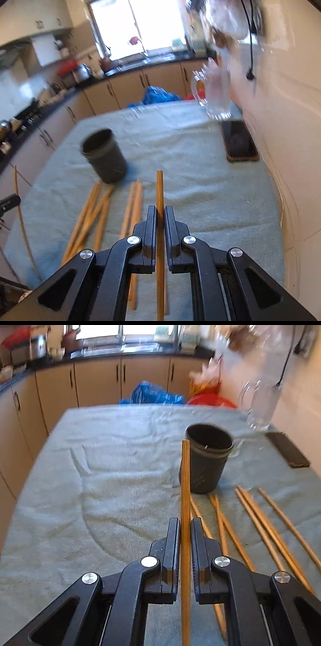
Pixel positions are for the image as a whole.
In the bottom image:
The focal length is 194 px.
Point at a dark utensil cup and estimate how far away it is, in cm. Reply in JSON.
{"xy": [206, 465], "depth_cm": 30.1}
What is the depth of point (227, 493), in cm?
35.9
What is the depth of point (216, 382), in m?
1.230
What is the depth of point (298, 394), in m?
0.623
